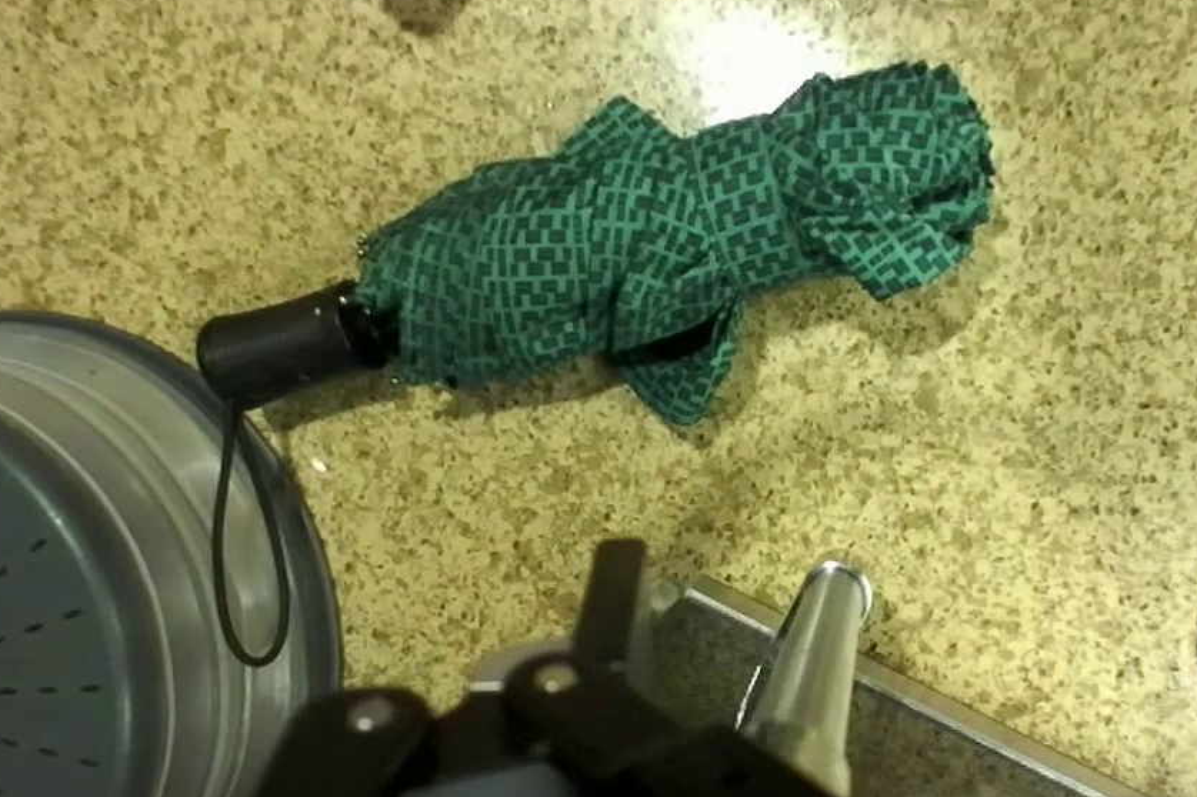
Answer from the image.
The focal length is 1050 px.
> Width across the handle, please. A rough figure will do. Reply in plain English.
3 centimetres, roughly.
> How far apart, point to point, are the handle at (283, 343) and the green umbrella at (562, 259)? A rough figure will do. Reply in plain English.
approx 11 centimetres
